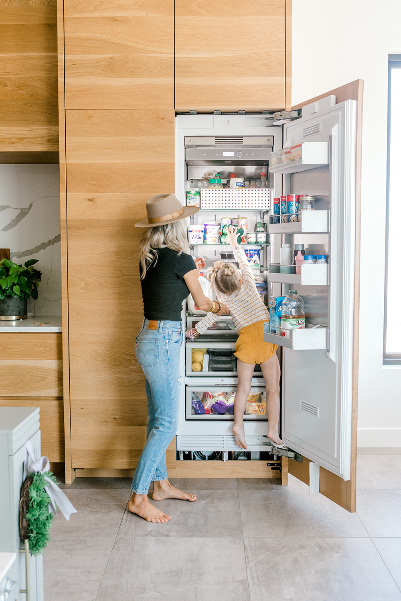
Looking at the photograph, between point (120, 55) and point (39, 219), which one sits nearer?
point (120, 55)

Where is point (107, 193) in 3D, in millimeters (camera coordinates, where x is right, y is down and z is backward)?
(-502, -578, -2488)

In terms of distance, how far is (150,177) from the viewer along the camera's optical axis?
2.48 metres

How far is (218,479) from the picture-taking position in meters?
2.67

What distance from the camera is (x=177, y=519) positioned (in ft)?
7.34

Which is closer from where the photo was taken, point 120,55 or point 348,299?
point 348,299

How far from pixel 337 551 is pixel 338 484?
0.30 m

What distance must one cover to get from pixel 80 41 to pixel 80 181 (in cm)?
73

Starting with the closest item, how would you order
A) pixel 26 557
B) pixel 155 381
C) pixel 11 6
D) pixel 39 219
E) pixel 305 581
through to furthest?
1. pixel 26 557
2. pixel 305 581
3. pixel 155 381
4. pixel 11 6
5. pixel 39 219

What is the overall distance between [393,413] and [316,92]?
2.16 metres

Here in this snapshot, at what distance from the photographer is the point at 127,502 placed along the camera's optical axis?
2406mm

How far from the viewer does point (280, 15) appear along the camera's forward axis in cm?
238

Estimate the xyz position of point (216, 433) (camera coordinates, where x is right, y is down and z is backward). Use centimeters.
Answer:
(9, 76, -261)

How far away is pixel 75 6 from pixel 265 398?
2339 mm

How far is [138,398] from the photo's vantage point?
2.56 meters

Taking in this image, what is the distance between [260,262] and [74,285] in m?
1.06

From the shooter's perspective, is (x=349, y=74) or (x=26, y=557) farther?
(x=349, y=74)

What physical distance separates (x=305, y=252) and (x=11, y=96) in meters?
1.92

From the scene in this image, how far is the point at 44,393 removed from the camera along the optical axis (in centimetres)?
260

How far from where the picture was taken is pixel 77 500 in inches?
95.6

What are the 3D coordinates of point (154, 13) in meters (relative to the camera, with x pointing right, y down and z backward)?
(-0.24, -1.50, -2.40)

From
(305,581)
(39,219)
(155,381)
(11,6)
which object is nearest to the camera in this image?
(305,581)

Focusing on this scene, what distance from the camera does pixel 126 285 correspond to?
99.3 inches
